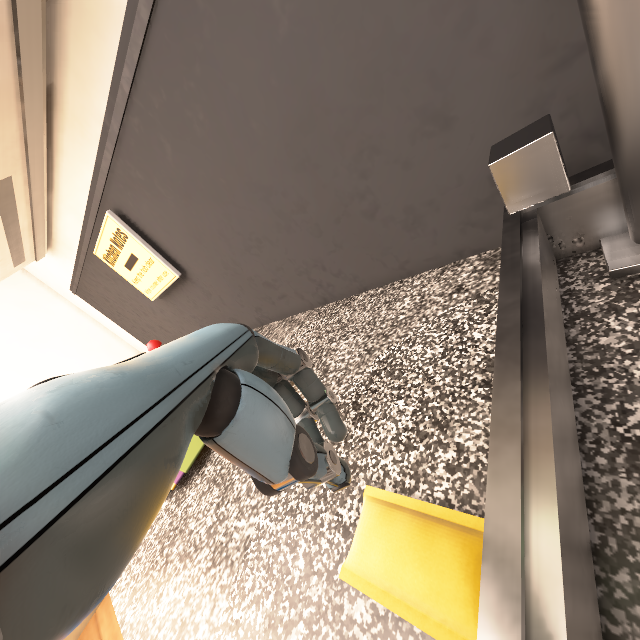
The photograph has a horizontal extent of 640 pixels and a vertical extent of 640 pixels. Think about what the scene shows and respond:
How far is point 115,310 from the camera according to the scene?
1666mm

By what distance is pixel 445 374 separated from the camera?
1.313 ft

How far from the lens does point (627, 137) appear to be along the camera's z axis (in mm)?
274

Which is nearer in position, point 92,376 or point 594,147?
point 92,376

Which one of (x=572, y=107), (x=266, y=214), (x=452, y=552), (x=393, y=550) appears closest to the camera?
(x=452, y=552)

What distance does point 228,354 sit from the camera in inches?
4.51

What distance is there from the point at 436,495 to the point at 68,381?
34.3 centimetres

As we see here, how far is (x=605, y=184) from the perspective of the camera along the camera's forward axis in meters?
0.33

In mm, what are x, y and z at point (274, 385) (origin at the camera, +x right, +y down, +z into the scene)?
(-33, 47, 207)

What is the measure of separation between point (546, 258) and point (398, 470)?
1.037 feet

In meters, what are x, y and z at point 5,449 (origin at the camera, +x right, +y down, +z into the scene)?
(-0.051, 0.021, 0.046)

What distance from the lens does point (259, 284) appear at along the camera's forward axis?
899mm

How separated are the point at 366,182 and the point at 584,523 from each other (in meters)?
0.53

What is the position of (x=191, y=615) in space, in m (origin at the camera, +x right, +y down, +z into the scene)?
(-0.176, 0.405, 0.392)

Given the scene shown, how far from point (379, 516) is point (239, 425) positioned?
0.27 metres

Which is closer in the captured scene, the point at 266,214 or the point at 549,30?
the point at 549,30

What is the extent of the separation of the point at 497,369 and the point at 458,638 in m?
0.20

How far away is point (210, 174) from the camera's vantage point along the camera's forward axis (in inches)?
26.07

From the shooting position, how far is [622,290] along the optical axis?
325 millimetres

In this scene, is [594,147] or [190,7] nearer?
[594,147]

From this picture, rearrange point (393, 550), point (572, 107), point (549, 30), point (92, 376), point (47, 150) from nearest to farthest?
1. point (92, 376)
2. point (393, 550)
3. point (549, 30)
4. point (572, 107)
5. point (47, 150)

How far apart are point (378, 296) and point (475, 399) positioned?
364 millimetres

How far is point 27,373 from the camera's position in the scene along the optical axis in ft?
6.61
